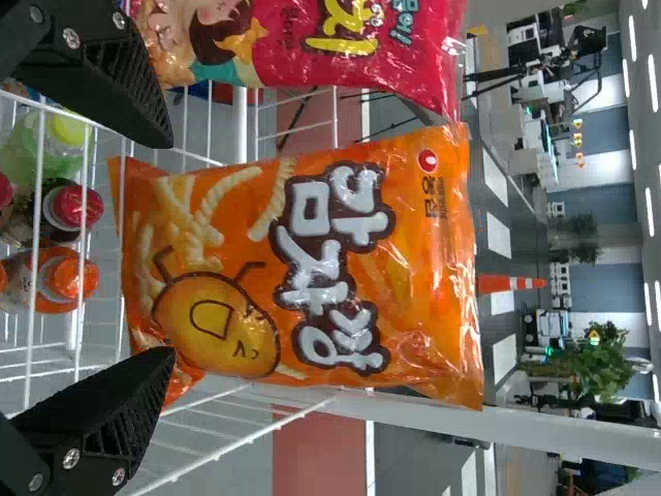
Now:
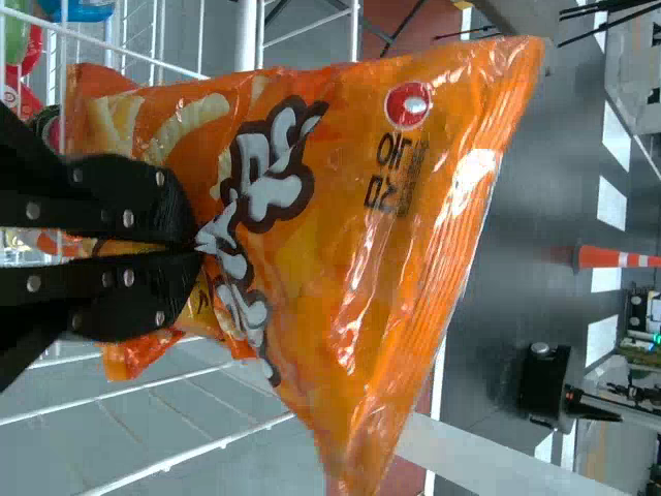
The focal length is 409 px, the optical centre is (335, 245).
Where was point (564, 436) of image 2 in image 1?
[485, 452]
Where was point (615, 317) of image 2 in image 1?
[513, 336]
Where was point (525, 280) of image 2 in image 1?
hidden
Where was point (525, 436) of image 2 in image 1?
[451, 458]
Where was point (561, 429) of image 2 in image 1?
[481, 446]
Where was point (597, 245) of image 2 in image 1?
[491, 273]
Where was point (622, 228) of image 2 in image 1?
[509, 257]
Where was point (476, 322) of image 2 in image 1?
hidden
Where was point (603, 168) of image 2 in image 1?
[488, 206]
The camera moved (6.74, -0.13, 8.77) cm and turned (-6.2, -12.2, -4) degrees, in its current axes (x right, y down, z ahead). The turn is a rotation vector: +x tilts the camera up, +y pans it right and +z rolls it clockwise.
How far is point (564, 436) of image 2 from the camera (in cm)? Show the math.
Same point in image 1: (485, 452)
Lens distortion: small
Without the rotation = (485, 452) rotated by (6.2, 12.2, 4) degrees = (568, 430)
Parallax in y = 430 - 436 = -6 px, too small to triangulate
Estimated depth ≈ 394.9 cm
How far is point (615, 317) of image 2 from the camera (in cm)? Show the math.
Same point in image 1: (513, 336)
Lens distortion: small
Without the rotation = (513, 336) rotated by (6.2, 12.2, 4) degrees = (617, 315)
Parallax in x = 617 - 615 = 2 px, too small to triangulate
Estimated depth ≈ 508.0 cm
